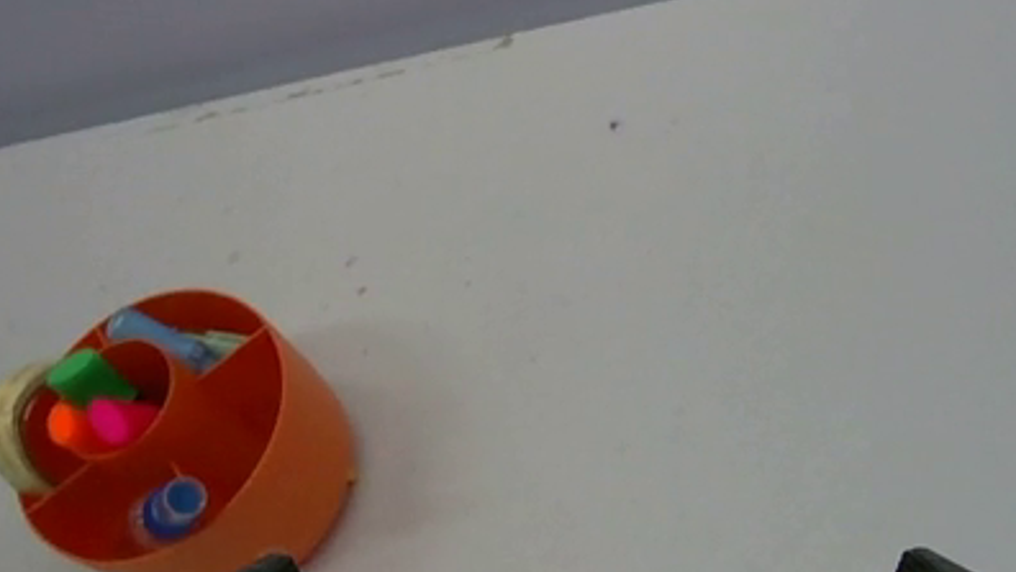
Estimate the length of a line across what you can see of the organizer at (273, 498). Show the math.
Real size ≈ 14.3 cm
Edges: (91, 564), (288, 341)
Size in pixels = √((288 - 91)² + (564 - 341)²) = 298 px
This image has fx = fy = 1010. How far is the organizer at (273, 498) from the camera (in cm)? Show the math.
Depth = focal length · real size / size in pixels = 1010 · 14.3 / 298 = 48.5 cm
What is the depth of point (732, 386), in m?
0.527
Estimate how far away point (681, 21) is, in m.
0.672
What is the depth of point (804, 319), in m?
0.536
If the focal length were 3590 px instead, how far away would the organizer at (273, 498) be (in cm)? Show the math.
Depth = focal length · real size / size in pixels = 3590 · 14.3 / 298 = 172.3 cm
